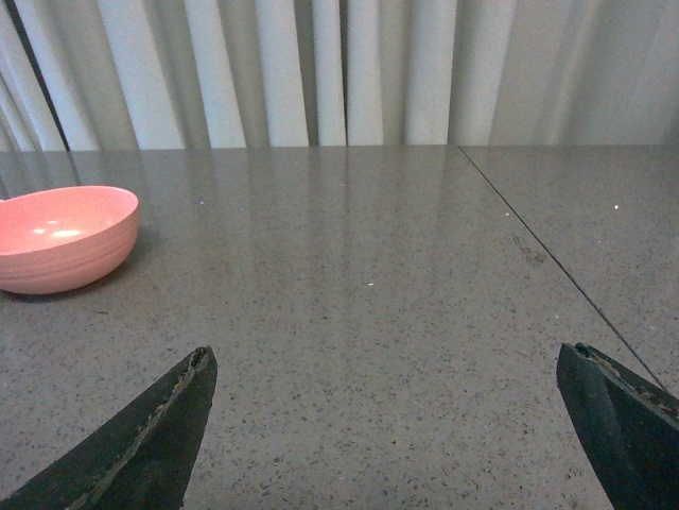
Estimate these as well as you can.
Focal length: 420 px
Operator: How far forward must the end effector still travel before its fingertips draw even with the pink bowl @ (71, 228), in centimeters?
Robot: Approximately 28.4 cm.
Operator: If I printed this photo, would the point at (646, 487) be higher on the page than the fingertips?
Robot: No.
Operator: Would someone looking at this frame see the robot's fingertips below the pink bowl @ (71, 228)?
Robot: Yes.
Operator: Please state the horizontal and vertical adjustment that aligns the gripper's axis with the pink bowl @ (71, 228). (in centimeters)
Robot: Move 26.5 cm to the left and 10.5 cm down.
